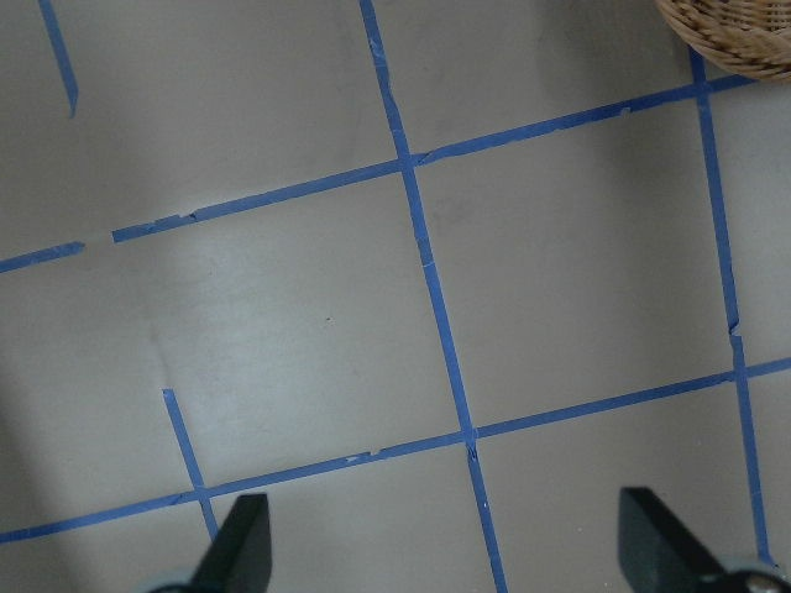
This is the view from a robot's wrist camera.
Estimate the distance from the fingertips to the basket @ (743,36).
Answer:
42.3 centimetres.
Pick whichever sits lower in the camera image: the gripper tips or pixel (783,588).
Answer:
Pixel (783,588).
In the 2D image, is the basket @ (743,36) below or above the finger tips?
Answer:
Above.
